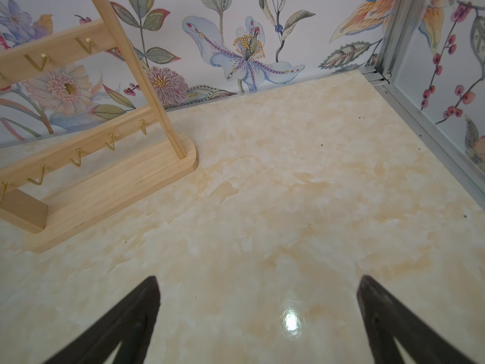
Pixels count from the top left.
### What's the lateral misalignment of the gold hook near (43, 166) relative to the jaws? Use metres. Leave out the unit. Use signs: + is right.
-0.250

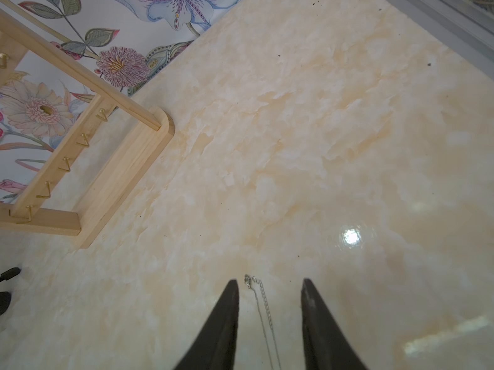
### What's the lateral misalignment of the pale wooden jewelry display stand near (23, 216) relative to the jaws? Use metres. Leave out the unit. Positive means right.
-0.336

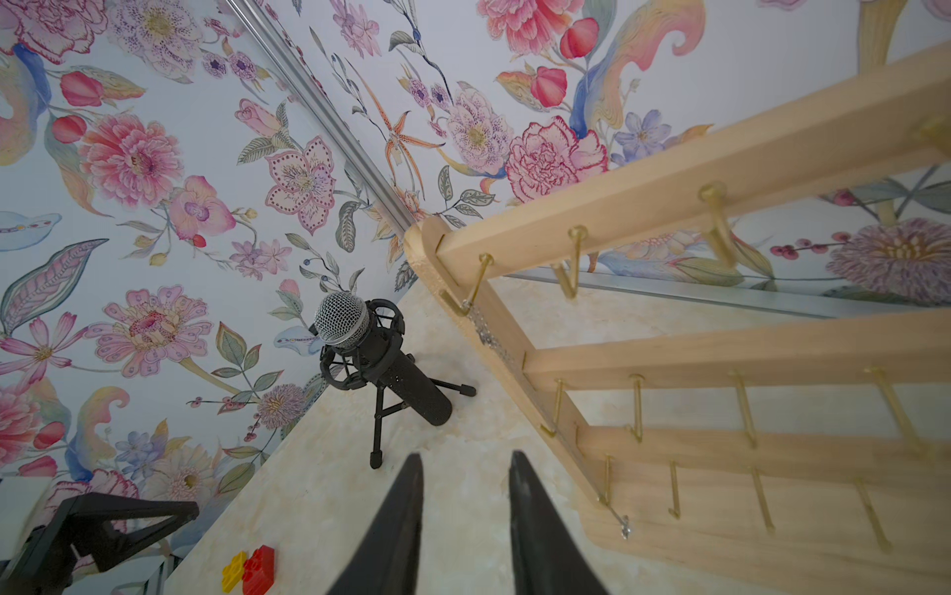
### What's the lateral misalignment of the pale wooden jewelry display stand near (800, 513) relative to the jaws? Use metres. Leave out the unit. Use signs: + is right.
0.217

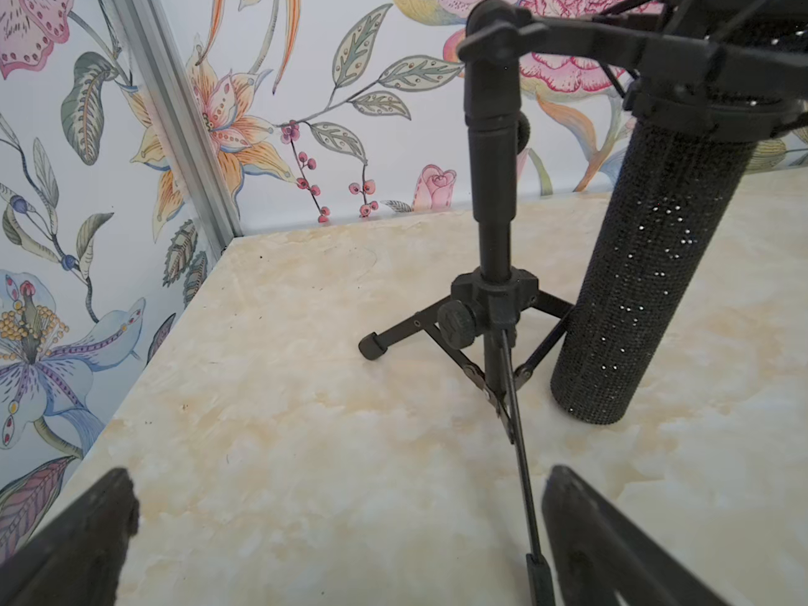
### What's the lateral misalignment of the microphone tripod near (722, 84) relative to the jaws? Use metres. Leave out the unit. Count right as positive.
0.104

